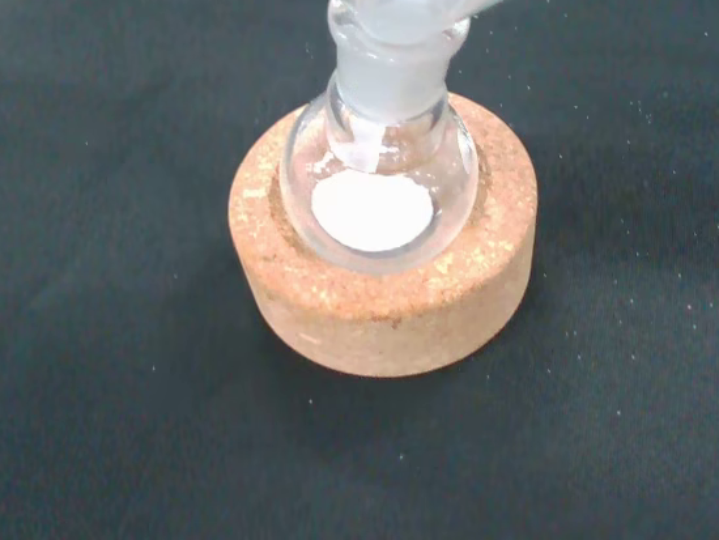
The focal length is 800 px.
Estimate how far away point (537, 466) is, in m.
0.185
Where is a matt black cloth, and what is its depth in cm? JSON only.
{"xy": [100, 388], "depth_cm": 21.4}
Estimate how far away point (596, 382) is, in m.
0.196
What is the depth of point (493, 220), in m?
0.193
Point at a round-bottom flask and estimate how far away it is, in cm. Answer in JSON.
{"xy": [378, 173], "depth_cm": 19.0}
